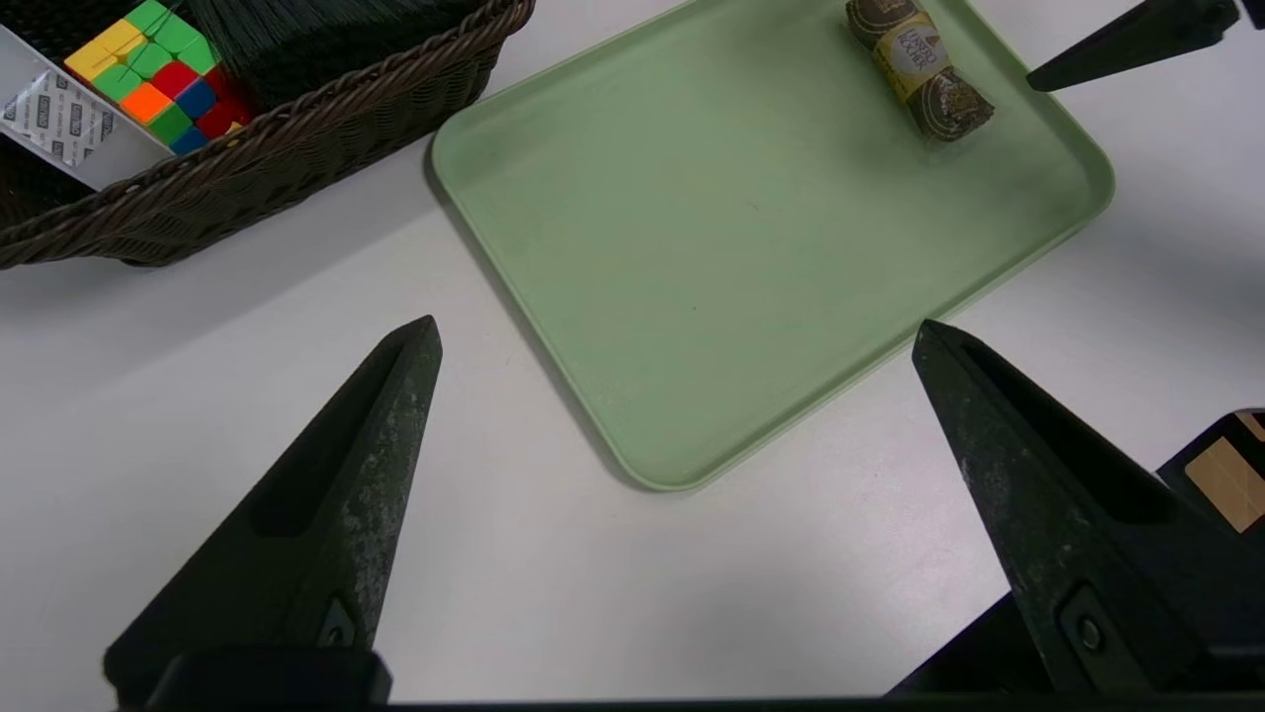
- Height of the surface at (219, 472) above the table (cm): 0
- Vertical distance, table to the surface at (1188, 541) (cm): 28
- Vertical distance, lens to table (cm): 36
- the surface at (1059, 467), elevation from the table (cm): 27
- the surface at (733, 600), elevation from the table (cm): 0
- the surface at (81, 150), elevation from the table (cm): 10
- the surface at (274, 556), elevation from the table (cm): 28
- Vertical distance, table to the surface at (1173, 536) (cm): 28
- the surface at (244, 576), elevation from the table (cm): 28
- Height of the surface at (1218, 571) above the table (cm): 29
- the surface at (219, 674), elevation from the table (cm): 29
